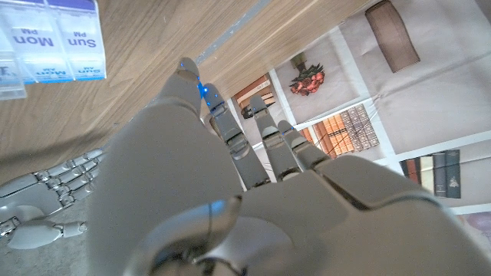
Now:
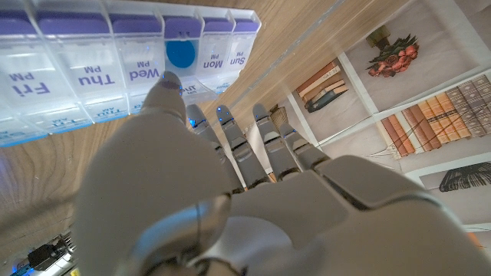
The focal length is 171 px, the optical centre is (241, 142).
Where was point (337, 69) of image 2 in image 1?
[268, 82]
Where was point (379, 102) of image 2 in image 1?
[297, 116]
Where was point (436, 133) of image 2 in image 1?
[334, 146]
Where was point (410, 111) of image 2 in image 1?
[318, 126]
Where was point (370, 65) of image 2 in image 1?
[292, 83]
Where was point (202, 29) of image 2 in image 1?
out of view
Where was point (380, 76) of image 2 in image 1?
[299, 94]
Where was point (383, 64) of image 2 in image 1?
[301, 84]
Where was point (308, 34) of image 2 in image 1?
[224, 42]
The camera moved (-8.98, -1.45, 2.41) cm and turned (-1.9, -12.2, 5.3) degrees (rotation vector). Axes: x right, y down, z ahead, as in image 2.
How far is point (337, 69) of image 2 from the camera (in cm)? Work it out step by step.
In image 1: (268, 82)
Lens distortion: small, but non-square pixels can throw off triangulation
Estimated depth: about 47.6 cm
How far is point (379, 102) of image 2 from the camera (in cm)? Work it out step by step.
In image 1: (297, 116)
Lens distortion: small
With the camera's turn undone = (297, 116) rotated by (1.9, 12.2, -5.3) degrees = (338, 100)
Disparity in x = 338 - 379 = -41 px
Pixels from centre = 338 - 241 = 97 px
Depth = (focal length * move right - pixels from centre * move ahead) / disparity = (171 * (-8.98) - 97 * 2.41) / (-41) = (-1535.58 - 233.77) / (-41) = -1769.35 / (-41) = 43.2 cm
